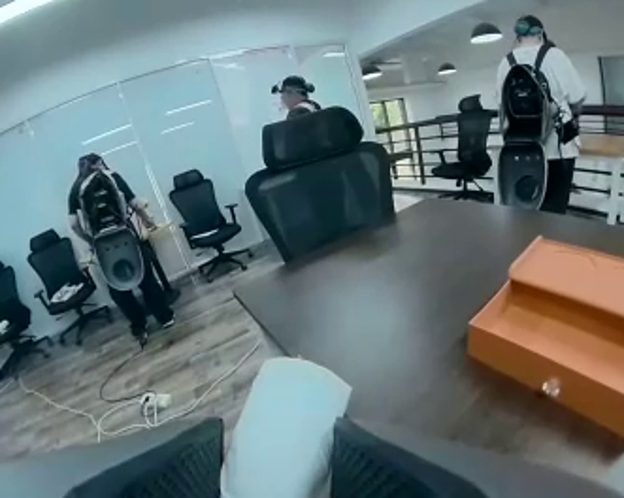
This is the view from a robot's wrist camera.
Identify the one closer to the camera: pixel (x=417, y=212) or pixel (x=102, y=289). Pixel (x=417, y=212)
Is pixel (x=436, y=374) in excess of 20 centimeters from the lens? Yes
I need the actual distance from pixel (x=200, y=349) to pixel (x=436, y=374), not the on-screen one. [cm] 178.4 centimeters
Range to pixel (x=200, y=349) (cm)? 177.2 centimeters
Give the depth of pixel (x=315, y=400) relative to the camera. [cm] 10.2 centimeters
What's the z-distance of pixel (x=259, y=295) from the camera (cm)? 66.8 centimeters
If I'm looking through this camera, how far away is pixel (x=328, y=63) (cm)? 379.0 centimeters
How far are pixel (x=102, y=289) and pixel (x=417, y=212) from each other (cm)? 320.1 centimeters
